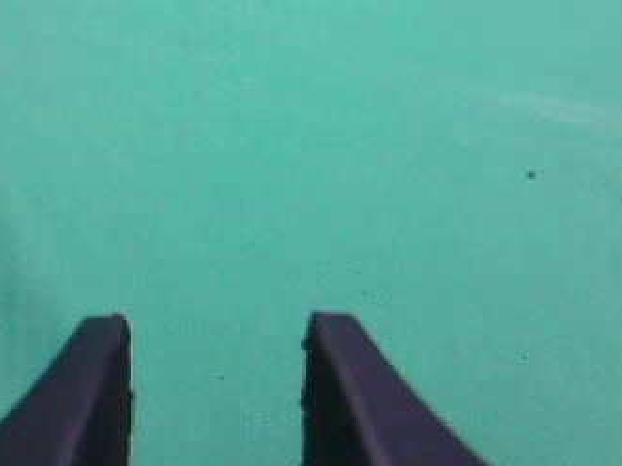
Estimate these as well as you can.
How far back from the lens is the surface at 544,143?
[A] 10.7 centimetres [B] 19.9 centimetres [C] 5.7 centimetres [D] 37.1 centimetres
[D] 37.1 centimetres
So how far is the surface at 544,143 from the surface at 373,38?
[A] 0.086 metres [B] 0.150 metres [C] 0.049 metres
[A] 0.086 metres
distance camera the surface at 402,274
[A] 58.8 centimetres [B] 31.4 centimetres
[B] 31.4 centimetres
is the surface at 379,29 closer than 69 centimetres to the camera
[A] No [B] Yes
[B] Yes
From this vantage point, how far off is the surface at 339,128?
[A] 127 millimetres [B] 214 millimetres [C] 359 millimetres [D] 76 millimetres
[C] 359 millimetres
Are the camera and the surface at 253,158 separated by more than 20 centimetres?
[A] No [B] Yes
[B] Yes
